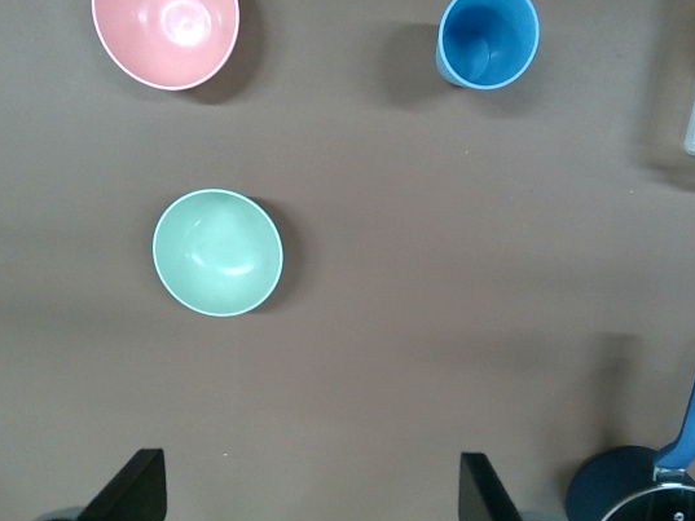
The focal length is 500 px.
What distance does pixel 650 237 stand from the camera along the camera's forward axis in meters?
0.57

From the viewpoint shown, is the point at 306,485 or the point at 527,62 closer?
the point at 527,62

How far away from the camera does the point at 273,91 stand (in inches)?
21.11

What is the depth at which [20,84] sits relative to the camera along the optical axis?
0.54m

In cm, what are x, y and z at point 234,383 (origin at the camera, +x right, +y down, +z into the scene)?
(-14.0, 15.3, 61.7)

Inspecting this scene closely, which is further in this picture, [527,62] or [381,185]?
[381,185]

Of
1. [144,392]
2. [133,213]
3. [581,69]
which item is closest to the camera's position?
[581,69]

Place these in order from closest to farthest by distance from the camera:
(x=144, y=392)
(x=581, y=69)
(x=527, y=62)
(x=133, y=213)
1. (x=527, y=62)
2. (x=581, y=69)
3. (x=133, y=213)
4. (x=144, y=392)

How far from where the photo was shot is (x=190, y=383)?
24.33 inches

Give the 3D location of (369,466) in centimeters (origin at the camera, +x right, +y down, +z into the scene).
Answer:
(2.9, 26.9, 64.3)

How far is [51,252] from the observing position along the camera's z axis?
580 millimetres

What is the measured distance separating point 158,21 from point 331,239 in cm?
28.3

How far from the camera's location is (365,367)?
61.0 centimetres

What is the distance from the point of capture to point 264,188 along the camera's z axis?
561mm

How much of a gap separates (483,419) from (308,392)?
224mm

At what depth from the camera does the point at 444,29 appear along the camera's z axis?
479 mm

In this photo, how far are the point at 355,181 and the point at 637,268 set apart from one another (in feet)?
1.12

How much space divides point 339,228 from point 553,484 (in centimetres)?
44.3

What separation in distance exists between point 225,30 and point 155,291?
11.74 inches

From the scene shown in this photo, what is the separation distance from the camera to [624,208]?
0.56 meters

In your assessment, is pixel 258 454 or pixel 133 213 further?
pixel 258 454

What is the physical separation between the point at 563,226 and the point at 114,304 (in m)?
0.53

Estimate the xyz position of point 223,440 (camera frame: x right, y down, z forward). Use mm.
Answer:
(-160, 232, 636)
